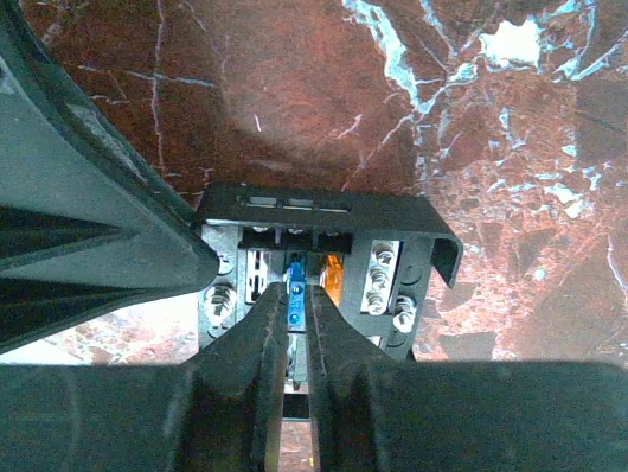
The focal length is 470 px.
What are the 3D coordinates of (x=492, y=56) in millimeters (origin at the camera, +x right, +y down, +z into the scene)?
(59, -59, 154)

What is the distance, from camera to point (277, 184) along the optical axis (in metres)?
0.169

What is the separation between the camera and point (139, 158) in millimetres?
137

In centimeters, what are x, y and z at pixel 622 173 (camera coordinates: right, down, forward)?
(11.6, -2.3, 17.7)

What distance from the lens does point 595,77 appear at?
16.0 centimetres

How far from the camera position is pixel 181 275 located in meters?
0.136

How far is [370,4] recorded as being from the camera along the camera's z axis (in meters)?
0.144

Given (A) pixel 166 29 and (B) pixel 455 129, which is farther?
(B) pixel 455 129

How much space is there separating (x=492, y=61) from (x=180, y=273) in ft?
0.398

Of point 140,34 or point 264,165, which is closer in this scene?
point 140,34

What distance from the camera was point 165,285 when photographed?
0.135 meters

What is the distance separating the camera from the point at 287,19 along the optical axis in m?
0.145

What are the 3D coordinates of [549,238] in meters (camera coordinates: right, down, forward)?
(0.094, 0.001, 0.188)

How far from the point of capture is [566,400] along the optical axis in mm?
33

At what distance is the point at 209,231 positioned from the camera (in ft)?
0.483

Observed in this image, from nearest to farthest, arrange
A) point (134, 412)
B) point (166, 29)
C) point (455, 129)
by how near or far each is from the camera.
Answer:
point (134, 412)
point (166, 29)
point (455, 129)

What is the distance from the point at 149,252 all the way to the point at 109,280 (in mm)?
13

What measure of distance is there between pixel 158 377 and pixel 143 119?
14.0 centimetres

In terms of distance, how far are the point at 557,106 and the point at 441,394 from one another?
6.33 inches

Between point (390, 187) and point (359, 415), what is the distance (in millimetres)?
138

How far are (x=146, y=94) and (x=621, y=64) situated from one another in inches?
6.29

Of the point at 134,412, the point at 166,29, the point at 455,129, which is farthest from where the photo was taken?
the point at 455,129

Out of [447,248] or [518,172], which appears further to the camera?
[518,172]
